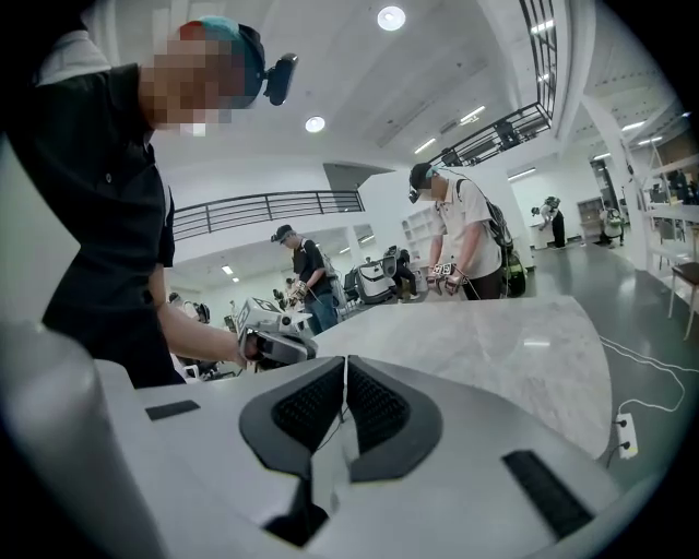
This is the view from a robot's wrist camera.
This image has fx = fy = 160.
Point to the marble, then give the depth in centimetres. Answer "absent" if you can't see it.
(490, 340), 40 cm

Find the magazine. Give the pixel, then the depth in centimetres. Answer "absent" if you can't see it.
absent

